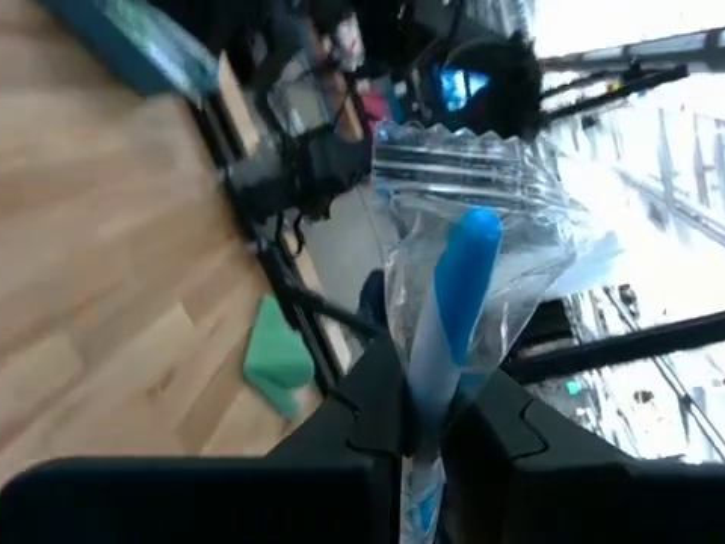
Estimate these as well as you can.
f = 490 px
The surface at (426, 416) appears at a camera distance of 0.080 m.
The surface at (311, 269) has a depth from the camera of 0.847 m.
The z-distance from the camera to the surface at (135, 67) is 0.509 m.
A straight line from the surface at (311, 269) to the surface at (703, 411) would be 3.890 m long.
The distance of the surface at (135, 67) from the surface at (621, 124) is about 4.474 m.
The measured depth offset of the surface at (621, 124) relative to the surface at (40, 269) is 3.741 m.
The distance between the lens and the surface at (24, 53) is 0.416 m.
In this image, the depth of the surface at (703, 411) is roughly 3.543 m.
